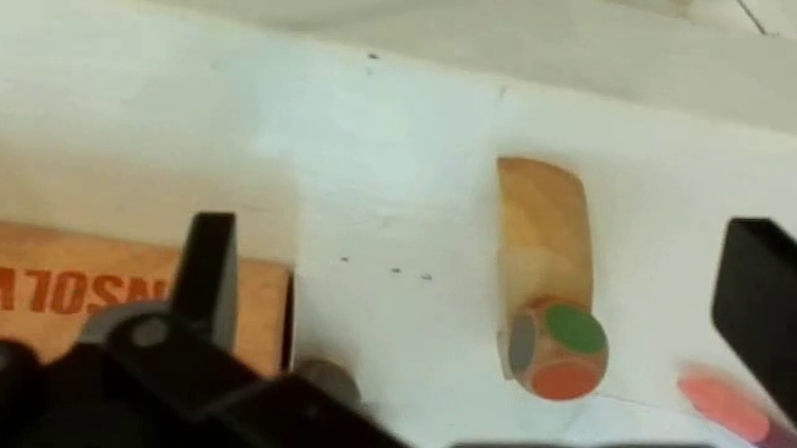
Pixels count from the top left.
Input: relative to the tan-brown wooden block @ (546, 227), is the red crayon left or right in the picture?
Output: right
Input: To head to the red crayon, should the tan-brown wooden block @ (546, 227) move down or up in the image?
Output: down
Input: Is the tan-brown wooden block @ (546, 227) too wide relative to a 40 millimeters gripper opening? Reply YES or NO.
Output: NO
